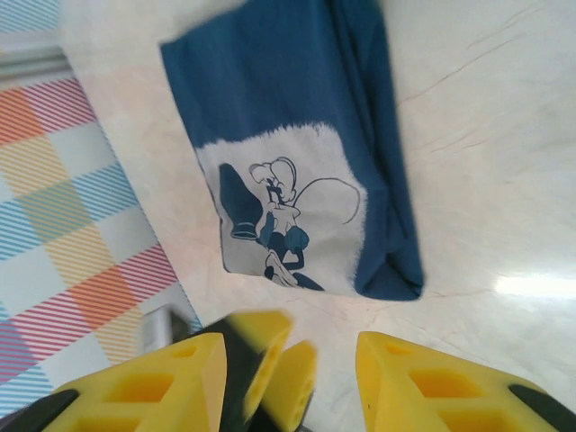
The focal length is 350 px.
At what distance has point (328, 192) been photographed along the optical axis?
0.23 metres

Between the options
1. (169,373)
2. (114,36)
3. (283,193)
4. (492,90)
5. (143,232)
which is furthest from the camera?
(143,232)

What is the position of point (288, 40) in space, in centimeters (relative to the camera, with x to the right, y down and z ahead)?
(0.3, -10.3, 20.6)

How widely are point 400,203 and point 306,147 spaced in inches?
2.77

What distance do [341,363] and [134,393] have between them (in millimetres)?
326

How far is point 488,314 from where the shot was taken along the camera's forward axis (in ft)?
0.70

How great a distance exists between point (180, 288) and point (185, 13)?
0.55 m

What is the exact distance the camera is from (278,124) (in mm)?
241

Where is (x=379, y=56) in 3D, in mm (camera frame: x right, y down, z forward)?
(51, -86, 189)

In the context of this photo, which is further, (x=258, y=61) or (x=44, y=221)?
(x=44, y=221)

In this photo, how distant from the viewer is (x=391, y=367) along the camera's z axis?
0.07 m

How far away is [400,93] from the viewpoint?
0.20m

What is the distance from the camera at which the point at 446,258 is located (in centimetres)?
21.8

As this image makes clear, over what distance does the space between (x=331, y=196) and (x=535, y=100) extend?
0.391 feet

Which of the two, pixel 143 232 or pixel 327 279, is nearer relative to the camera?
pixel 327 279

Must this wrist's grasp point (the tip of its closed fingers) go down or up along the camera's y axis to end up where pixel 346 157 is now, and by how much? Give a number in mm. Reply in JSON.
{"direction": "up", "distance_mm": 71}

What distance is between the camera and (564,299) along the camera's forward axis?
0.18 m

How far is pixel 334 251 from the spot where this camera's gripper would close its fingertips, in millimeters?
146

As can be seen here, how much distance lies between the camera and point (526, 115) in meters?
0.16

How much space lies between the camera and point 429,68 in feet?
0.58

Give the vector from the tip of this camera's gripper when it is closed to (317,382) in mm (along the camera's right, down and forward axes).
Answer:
(39, 166, 333)

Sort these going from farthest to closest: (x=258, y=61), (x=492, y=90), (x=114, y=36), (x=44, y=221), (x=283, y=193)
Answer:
(x=44, y=221) → (x=114, y=36) → (x=283, y=193) → (x=258, y=61) → (x=492, y=90)

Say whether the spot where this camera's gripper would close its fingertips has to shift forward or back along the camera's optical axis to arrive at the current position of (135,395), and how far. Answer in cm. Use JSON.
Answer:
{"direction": "back", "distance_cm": 2.1}

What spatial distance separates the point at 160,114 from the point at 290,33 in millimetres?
267

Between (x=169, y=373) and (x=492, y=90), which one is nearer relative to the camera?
(x=169, y=373)

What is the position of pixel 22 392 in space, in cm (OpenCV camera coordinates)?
(-41.4, 27.8, 55.5)

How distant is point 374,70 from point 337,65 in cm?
2.1
